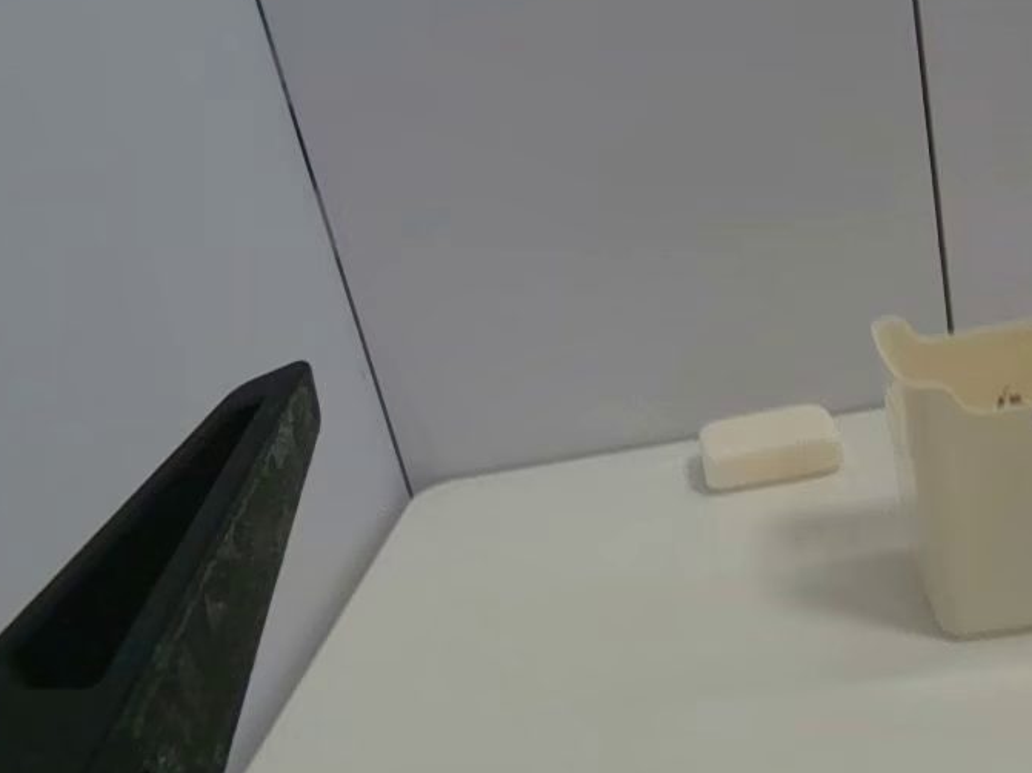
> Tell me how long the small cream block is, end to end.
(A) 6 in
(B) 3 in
B
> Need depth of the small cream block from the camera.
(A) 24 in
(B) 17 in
A
